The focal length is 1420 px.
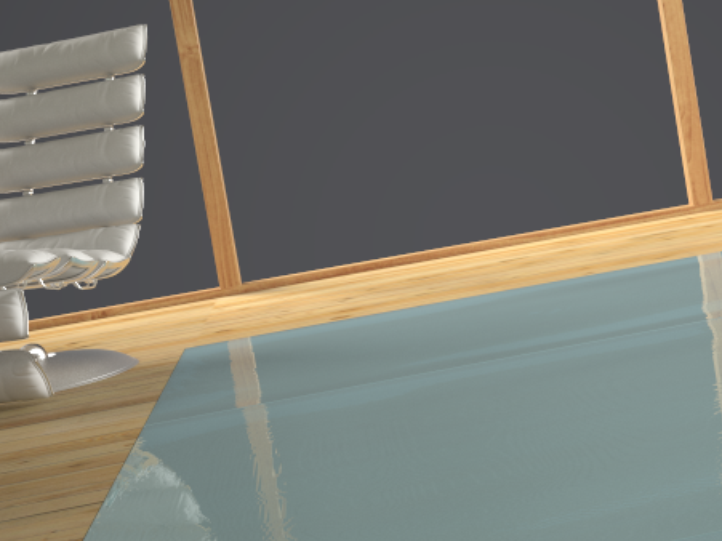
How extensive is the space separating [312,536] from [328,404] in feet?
3.13

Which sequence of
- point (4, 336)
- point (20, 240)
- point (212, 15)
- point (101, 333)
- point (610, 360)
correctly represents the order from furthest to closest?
point (212, 15), point (101, 333), point (20, 240), point (4, 336), point (610, 360)

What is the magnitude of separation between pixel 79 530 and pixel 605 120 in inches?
141

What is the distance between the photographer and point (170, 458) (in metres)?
2.78

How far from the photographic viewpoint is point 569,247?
5.13 m

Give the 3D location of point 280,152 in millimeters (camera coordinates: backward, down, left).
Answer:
(-5477, -453, 304)

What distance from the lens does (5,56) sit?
446 centimetres

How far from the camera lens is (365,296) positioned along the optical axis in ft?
15.5

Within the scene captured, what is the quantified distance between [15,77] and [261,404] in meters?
1.76

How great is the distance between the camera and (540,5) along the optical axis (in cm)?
546

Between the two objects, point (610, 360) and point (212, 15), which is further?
point (212, 15)

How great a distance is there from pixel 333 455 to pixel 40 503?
0.53 metres

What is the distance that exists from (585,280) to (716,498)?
2319mm

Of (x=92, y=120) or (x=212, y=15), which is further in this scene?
(x=212, y=15)

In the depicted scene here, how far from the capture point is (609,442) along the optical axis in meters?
2.29

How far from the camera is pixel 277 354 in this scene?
383 cm

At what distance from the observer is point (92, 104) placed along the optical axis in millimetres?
4270

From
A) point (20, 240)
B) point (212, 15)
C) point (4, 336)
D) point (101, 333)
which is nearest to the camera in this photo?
point (4, 336)

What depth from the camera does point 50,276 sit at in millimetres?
3867

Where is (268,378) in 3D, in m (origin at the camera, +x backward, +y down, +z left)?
(-3.48, 0.26, 0.22)

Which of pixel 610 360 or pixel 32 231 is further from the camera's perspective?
pixel 32 231

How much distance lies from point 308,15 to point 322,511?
350cm

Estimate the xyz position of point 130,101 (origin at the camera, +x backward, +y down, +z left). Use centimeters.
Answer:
(-424, -50, 67)
